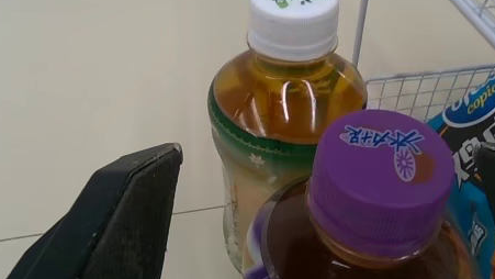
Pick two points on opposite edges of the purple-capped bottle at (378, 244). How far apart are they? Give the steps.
Actual size ≈ 5.5 cm
Endpoints: (246, 244), (463, 244)
Apparent size = 463 - 246 = 217 px
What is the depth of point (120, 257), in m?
0.07
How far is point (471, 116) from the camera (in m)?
0.22
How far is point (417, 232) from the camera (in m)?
0.08
